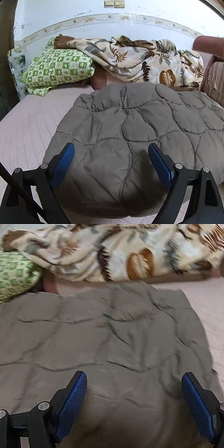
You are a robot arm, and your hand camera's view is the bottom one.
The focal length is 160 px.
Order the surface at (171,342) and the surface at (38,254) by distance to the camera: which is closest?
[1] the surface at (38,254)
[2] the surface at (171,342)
[2]
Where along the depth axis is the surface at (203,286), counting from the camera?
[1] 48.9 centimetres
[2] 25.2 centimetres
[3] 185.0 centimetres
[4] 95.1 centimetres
[1]
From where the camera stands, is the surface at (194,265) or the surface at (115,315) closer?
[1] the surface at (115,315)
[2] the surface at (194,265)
[1]
